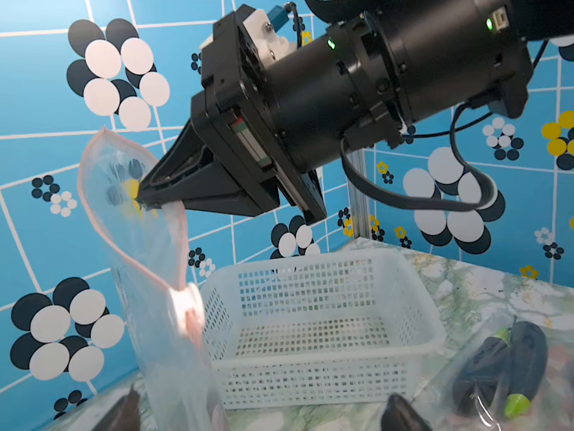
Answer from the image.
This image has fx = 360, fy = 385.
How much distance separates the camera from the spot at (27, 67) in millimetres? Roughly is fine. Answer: 492 mm
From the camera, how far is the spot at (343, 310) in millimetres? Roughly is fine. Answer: 700 mm
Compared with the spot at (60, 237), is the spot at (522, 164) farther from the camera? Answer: yes
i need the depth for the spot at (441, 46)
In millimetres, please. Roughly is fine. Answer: 150 mm
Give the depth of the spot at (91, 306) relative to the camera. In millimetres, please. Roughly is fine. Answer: 596 mm
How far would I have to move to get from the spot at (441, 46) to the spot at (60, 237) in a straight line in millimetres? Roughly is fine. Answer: 588 mm
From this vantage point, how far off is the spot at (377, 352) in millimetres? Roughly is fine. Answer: 450 mm
